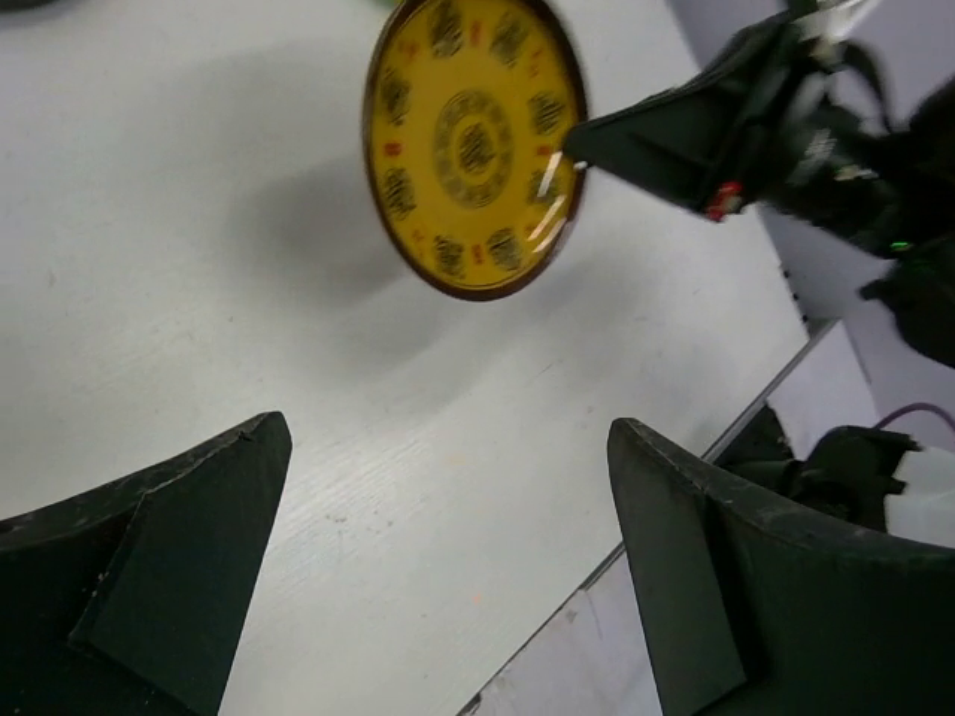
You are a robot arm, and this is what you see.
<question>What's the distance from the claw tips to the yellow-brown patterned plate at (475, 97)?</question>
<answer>Approximately 20.1cm.</answer>
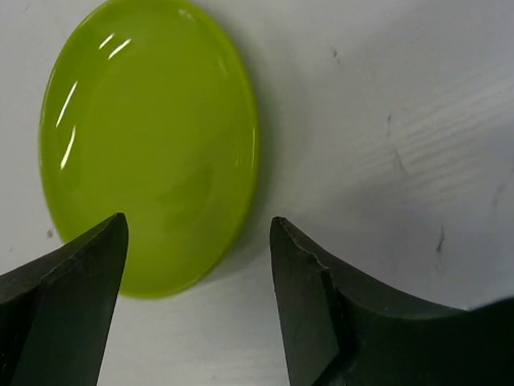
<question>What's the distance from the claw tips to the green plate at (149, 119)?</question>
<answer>Approximately 7.9cm.</answer>
